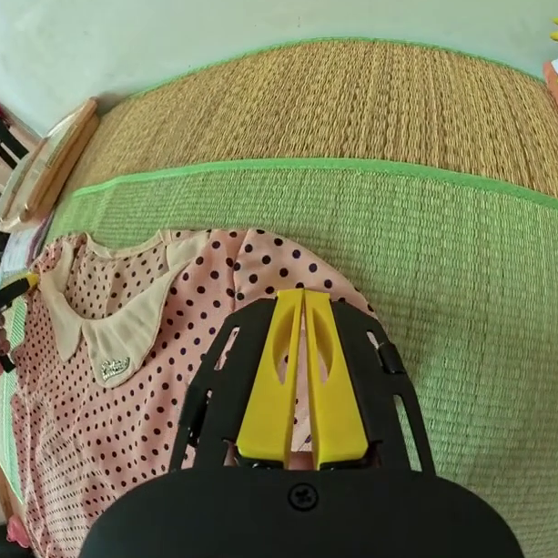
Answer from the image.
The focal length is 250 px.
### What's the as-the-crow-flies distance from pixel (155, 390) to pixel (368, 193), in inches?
10.7 inches.

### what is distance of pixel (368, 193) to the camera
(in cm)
21.5 centimetres.

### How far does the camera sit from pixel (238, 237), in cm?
21.9 centimetres.

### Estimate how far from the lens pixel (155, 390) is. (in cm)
21.5 centimetres.

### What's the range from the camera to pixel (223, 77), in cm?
36.7 centimetres.

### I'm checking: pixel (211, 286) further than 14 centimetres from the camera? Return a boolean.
True

